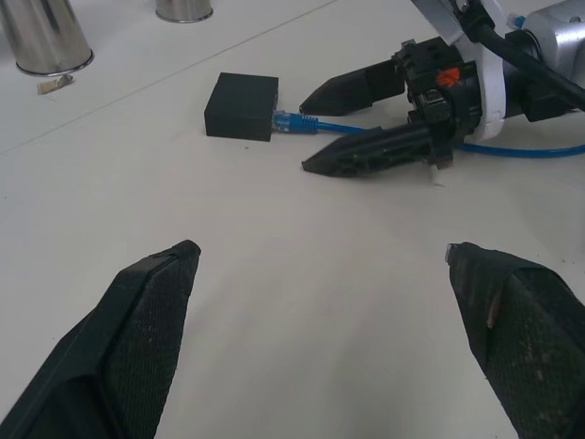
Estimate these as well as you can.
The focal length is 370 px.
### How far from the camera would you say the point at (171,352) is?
8.3 centimeters

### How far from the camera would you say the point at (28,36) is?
29.0 centimeters

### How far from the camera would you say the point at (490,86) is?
19.2 centimeters

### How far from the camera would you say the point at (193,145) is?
25.4 centimeters

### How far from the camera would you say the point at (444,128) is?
20.8 centimeters

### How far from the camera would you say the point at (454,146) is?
21.6 centimeters

